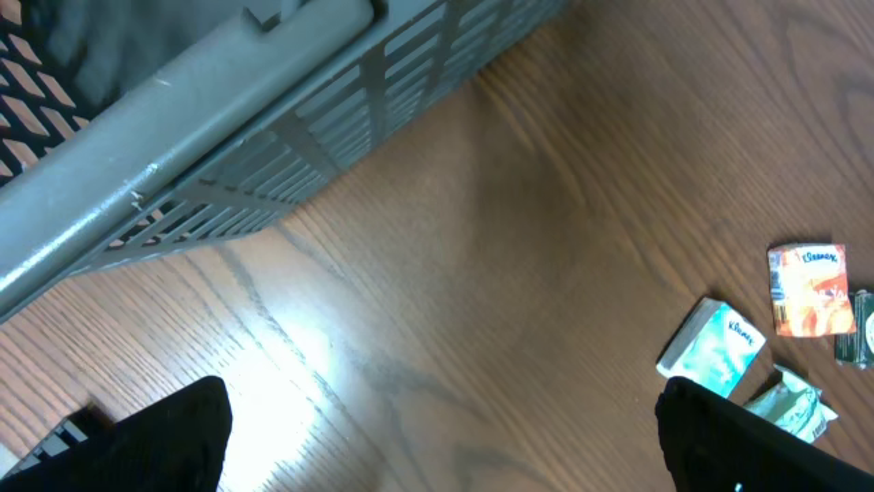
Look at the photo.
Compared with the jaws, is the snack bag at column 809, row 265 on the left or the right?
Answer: Right!
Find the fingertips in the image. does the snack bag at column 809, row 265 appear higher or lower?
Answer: The snack bag at column 809, row 265 is higher in the image.
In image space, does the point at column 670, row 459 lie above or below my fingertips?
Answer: The point at column 670, row 459 appears below the fingertips in the image.
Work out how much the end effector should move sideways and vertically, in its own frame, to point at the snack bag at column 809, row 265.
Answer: Move the gripper 29.8 centimetres right and 9.7 centimetres down.
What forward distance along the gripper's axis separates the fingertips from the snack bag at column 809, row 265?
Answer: Close to 24.2 centimetres.
